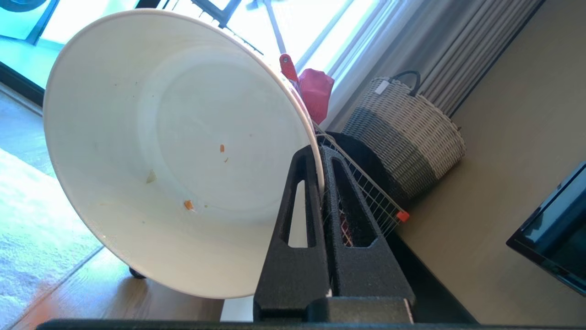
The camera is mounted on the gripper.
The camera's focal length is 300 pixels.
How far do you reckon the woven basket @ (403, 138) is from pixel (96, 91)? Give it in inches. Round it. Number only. 35
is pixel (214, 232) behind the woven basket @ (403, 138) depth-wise No
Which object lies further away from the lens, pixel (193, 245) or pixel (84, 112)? pixel (193, 245)
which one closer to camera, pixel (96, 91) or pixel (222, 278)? pixel (96, 91)
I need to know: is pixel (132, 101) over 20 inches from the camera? No
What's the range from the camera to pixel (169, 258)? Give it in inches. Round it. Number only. 7
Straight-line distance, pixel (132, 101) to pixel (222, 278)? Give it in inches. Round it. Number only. 4
